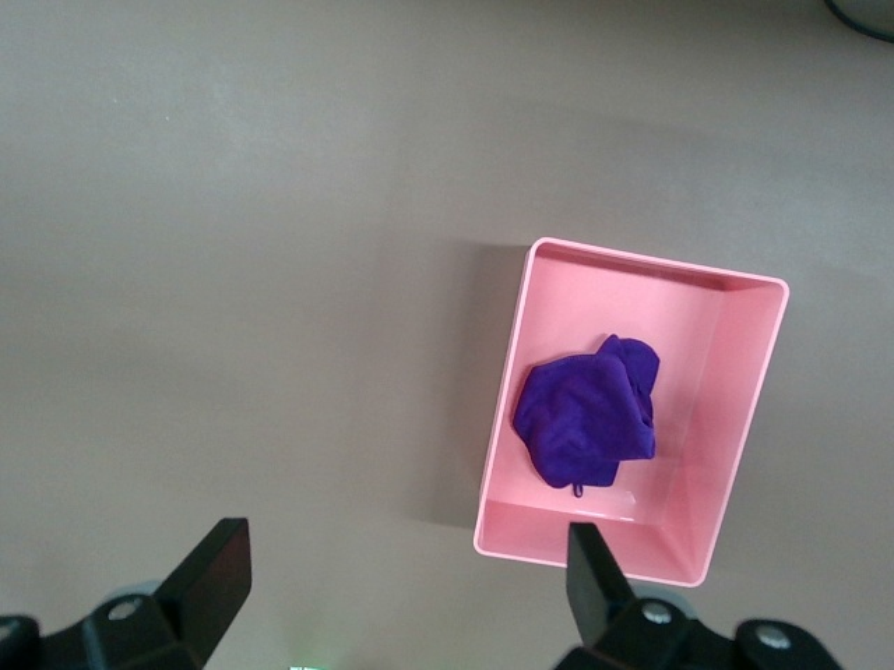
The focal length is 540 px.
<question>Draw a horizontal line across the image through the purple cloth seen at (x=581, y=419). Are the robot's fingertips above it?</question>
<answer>no</answer>
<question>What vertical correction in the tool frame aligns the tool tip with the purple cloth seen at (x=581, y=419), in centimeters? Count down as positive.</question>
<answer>7.7</answer>
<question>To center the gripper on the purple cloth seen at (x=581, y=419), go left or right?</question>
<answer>right</answer>
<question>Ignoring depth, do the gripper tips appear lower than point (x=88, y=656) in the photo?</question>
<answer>no</answer>
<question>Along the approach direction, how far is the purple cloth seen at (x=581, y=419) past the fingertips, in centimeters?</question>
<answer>41.1</answer>
